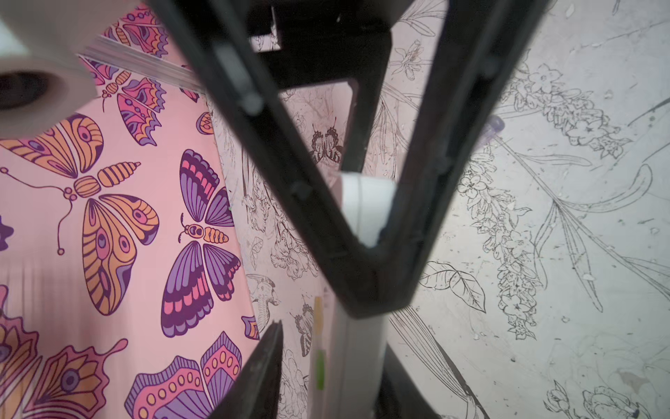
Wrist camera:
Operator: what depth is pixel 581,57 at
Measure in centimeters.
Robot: 18.3 centimeters
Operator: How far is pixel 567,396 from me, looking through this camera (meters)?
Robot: 0.191 meters
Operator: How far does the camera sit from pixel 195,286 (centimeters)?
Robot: 46.9 centimeters
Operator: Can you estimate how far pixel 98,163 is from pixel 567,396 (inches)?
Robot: 27.6 inches
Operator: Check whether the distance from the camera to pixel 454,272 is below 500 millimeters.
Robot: yes
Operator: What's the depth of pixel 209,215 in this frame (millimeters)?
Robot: 546 millimeters
